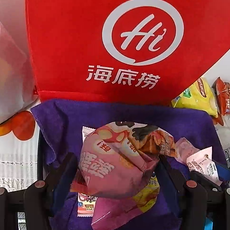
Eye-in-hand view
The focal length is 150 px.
| the puffy pink bag at (x=115, y=166) / the surface at (x=44, y=200) distance | 0.051 m |
| depth order the surface at (x=187, y=134) vs the puffy pink bag at (x=115, y=166) - farther | the surface at (x=187, y=134) |
| distance from the surface at (x=187, y=134) to the surface at (x=177, y=176) | 0.219 m |
| farther one between the surface at (x=57, y=127) and the surface at (x=67, y=14) | the surface at (x=57, y=127) |
| the surface at (x=177, y=176) z-depth | 0.080 m |
| camera depth of the surface at (x=44, y=200) | 0.063 m |
